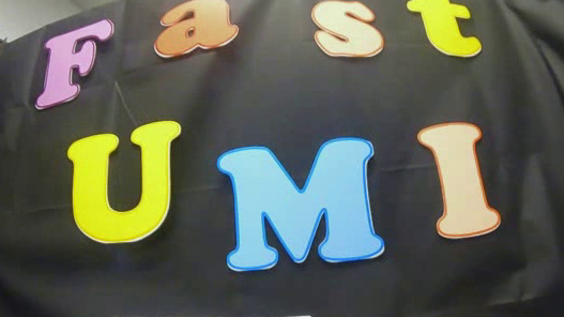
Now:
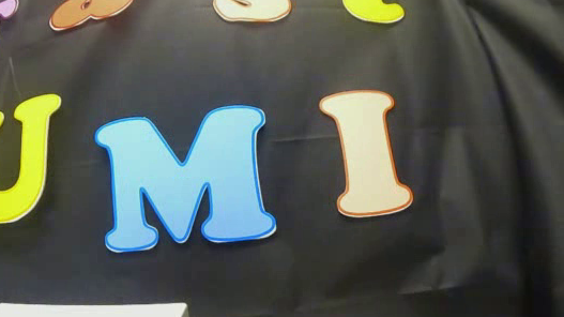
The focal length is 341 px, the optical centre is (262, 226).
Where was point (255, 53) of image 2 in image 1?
[356, 86]
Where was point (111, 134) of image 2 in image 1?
[233, 161]
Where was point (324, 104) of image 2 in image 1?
[422, 136]
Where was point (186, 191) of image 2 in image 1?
[305, 215]
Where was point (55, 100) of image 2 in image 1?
[174, 127]
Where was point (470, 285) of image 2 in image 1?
[545, 297]
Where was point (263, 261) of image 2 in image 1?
[372, 278]
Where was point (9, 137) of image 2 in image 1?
[126, 160]
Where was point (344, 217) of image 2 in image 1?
[442, 239]
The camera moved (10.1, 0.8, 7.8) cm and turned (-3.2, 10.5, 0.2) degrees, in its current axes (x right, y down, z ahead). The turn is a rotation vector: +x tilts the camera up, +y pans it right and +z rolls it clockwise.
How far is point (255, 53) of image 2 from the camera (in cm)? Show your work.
In image 1: (356, 86)
Lens distortion: too large to triangulate
Depth by eye ~ 60.9 cm
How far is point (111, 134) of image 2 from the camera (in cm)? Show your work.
In image 1: (233, 161)
Lens distortion: too large to triangulate
Depth by eye ~ 58.6 cm
